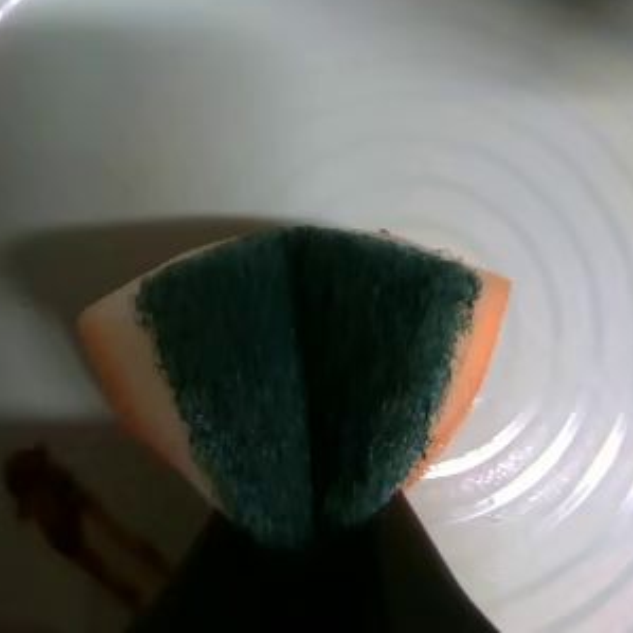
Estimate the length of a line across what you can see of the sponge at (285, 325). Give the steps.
Actual size: about 3.8 cm
Edges: (200, 249), (430, 456)
Size in pixels = sqrt((430 - 200)^2 + (456 - 249)^2) = 309 px
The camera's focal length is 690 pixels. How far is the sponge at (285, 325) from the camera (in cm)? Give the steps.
Depth = focal length * actual size / size in pixels = 690 * 3.8 / 309 = 8.5 cm
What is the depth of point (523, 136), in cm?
12.4
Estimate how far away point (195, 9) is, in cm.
12.4
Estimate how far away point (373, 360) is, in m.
0.08
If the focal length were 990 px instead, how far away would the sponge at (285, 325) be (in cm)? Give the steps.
Depth = focal length * actual size / size in pixels = 990 * 3.8 / 309 = 12.2 cm
